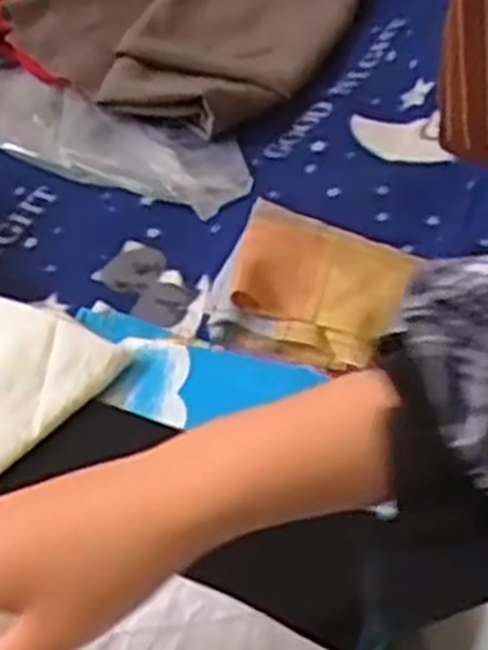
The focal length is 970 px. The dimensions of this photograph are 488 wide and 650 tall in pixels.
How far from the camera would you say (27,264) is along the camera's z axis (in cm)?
72.6

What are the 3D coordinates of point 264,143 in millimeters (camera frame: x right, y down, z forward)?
(16, -151, 826)

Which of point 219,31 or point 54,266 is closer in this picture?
point 54,266

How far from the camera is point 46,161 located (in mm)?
794

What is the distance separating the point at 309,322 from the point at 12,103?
377 millimetres

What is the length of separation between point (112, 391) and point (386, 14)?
54.3 cm

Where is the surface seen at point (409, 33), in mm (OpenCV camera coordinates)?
(148, -264, 914)

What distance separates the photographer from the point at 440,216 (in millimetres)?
749

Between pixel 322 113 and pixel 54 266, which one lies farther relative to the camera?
pixel 322 113

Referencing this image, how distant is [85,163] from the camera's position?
2.599 ft

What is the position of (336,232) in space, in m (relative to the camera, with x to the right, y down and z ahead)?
(0.060, -0.061, 0.657)

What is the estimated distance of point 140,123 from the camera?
0.825 meters

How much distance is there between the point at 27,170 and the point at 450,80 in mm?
337

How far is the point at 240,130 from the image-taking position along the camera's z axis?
2.681 ft

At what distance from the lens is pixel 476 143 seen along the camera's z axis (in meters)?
0.673

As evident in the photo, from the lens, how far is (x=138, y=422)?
56.3cm

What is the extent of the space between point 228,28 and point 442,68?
1.039 feet

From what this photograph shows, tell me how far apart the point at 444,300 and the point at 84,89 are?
577mm

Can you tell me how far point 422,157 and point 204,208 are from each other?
0.182 metres

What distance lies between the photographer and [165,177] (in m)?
0.765
